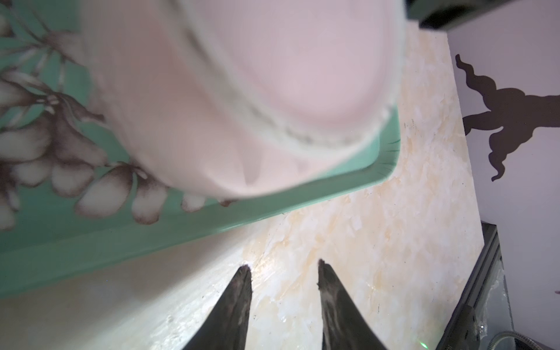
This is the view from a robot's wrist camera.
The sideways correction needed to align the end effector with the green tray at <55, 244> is 4 in left.
